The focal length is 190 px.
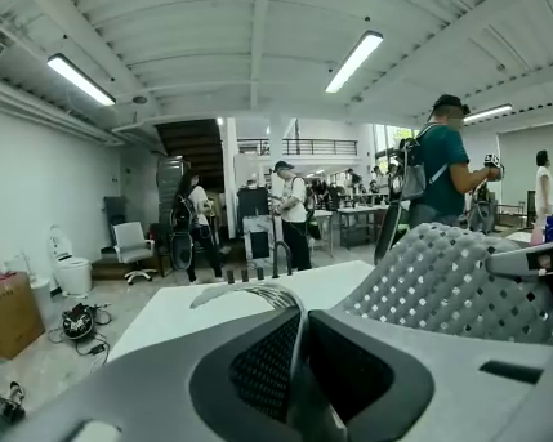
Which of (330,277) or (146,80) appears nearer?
(330,277)

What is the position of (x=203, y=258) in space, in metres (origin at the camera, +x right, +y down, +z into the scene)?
(-1.340, 0.676, 3.471)

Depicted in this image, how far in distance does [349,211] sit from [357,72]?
2290 mm

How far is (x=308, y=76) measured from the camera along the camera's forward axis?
2.35 m

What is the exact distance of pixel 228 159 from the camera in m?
3.52

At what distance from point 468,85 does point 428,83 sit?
2.448 ft

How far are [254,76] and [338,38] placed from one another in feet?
3.62

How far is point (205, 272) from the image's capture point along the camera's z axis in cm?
297.6

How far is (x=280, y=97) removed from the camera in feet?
9.78

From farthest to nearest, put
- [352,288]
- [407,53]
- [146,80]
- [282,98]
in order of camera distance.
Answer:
[282,98] > [146,80] > [407,53] > [352,288]

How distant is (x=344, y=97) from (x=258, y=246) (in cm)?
295.6

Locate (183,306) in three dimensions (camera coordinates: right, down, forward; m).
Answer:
(-0.520, 0.466, 1.001)

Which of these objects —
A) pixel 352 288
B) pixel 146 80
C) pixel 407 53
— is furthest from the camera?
pixel 146 80

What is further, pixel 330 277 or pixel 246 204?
pixel 246 204

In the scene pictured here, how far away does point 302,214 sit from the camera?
249.1cm

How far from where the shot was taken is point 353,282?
107.7cm

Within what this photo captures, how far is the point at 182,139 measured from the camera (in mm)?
3695

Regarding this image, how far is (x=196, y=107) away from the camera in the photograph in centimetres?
289.9

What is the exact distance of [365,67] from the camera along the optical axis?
79.04 inches

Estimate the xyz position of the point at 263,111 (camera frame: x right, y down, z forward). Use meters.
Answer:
(-0.263, -1.882, 3.095)

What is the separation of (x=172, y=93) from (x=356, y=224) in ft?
13.12

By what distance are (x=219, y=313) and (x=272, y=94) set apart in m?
3.21

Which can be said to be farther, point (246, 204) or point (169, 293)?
point (246, 204)
